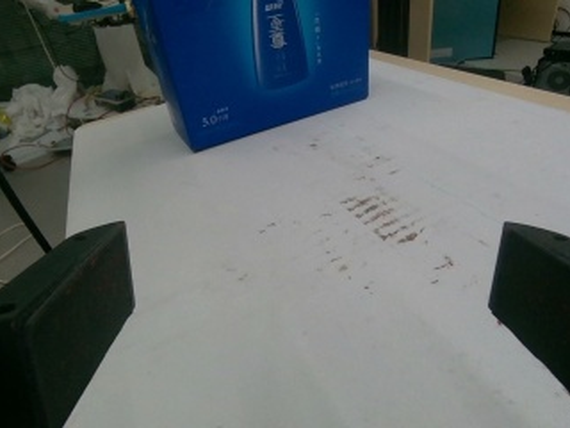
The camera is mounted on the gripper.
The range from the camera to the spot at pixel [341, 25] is 45 centimeters.
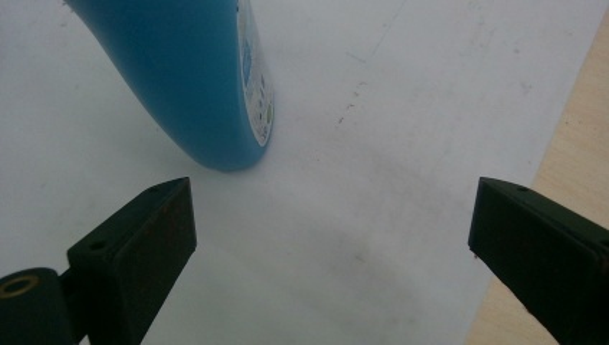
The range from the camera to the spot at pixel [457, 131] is 19 centimeters.
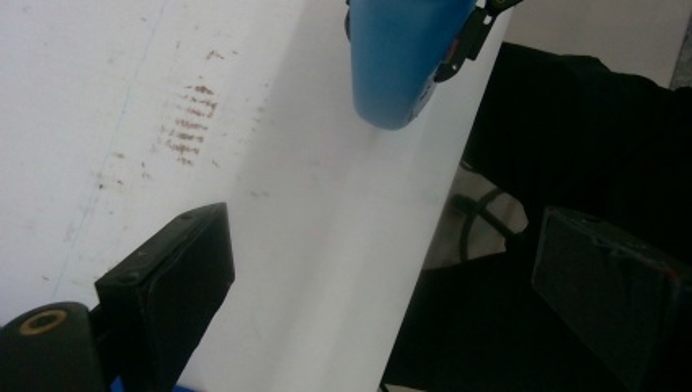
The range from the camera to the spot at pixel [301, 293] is 32 centimeters.
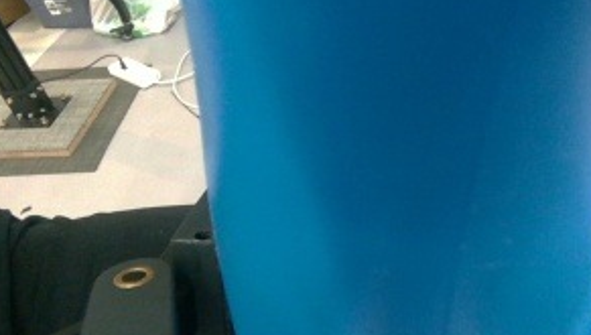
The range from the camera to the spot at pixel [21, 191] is 139 centimeters.
